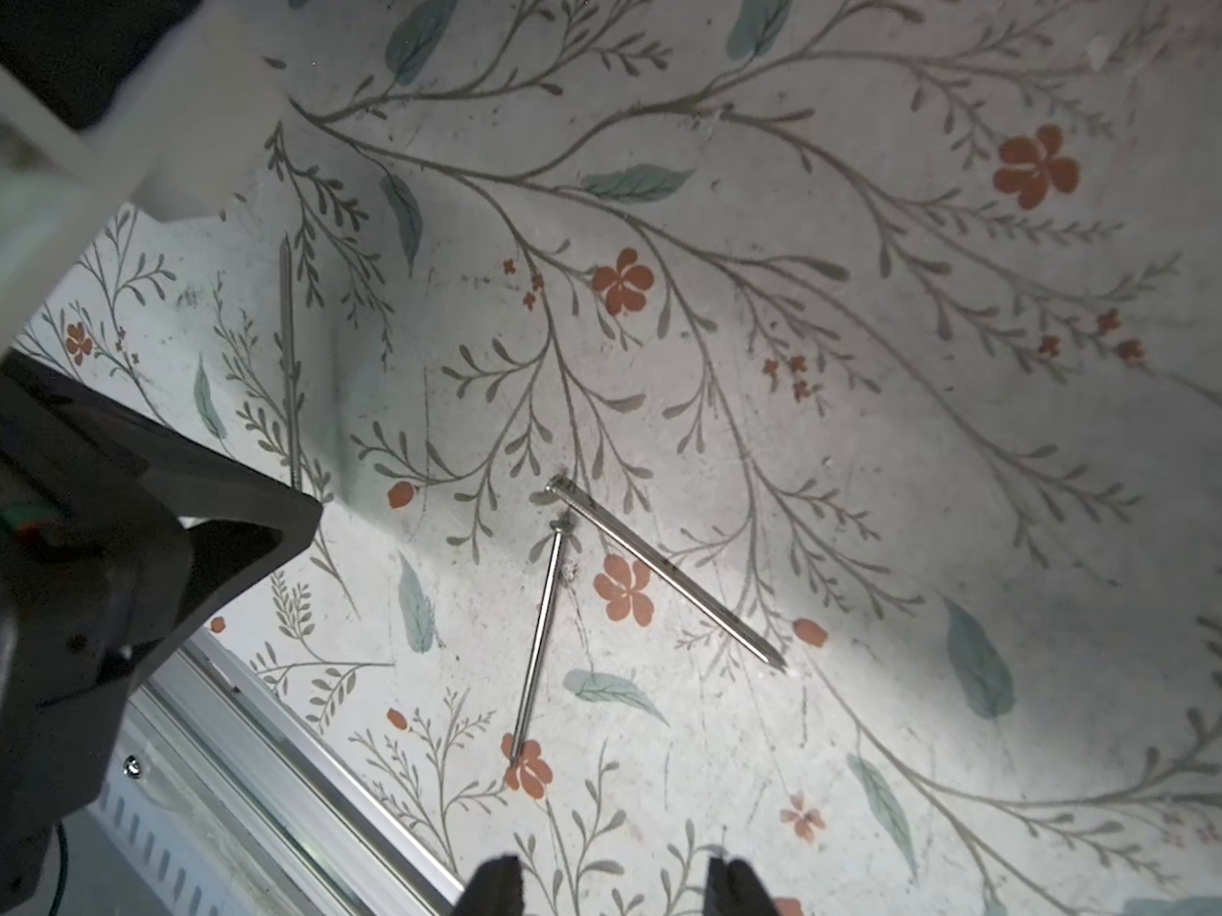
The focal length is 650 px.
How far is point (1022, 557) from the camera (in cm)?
13.7
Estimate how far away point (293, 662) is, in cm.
23.2
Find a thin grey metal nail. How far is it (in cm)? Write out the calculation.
Pixel: (561, 486)
Endpoints: (552, 479), (784, 667)
Size in the image = √((784 − 552)² + (667 − 479)²) = 299 px
Actual size ≈ 7.6 cm
Distance = focal length × actual size / size in the image = 650 × 7.6 / 299 = 16.5 cm
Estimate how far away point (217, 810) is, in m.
0.259
